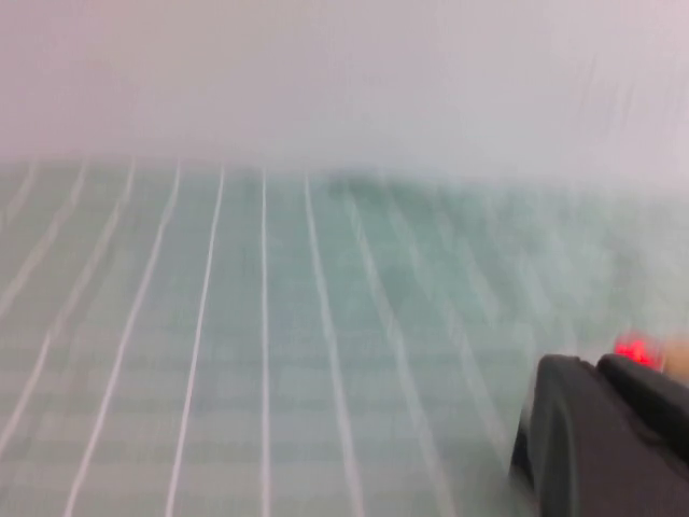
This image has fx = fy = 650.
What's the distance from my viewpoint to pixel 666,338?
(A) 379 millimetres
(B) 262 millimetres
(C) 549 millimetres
C
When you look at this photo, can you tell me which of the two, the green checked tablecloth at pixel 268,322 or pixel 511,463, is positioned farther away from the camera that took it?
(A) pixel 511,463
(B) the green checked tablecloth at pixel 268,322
B
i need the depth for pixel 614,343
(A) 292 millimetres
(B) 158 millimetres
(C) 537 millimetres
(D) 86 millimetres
C
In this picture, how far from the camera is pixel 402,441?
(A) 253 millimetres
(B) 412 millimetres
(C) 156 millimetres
B
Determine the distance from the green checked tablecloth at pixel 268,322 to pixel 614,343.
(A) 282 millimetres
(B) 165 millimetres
A
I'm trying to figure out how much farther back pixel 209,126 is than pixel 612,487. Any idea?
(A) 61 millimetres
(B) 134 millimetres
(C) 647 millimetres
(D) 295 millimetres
C
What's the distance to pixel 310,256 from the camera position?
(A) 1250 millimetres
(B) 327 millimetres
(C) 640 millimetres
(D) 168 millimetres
C
